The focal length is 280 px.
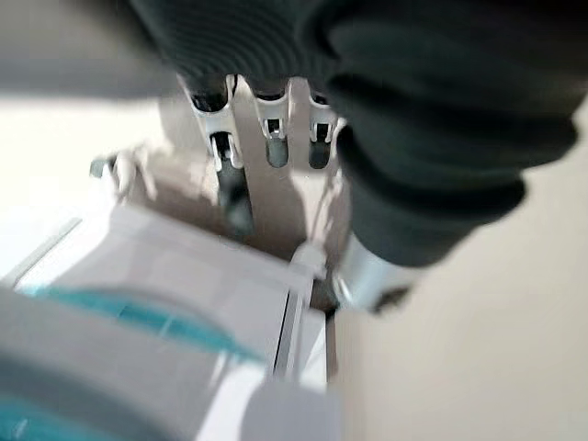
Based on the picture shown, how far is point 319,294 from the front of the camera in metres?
0.73

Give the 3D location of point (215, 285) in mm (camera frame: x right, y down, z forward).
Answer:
(-158, 96, 609)

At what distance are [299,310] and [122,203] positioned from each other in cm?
50.7

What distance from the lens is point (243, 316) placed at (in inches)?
22.54

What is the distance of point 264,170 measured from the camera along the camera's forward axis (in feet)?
2.38

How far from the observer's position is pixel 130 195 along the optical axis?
29.02 inches

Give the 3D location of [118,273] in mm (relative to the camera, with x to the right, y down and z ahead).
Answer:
(-330, 63, 552)

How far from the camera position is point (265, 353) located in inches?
20.80

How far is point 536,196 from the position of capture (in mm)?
455

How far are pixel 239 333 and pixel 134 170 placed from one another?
1.772ft

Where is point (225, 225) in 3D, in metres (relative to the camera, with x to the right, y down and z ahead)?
(-0.185, -0.045, 0.826)

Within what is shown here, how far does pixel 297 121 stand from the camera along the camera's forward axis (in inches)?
25.48

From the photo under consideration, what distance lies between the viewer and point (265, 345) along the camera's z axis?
540 millimetres

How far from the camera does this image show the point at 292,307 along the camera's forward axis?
2.091 ft
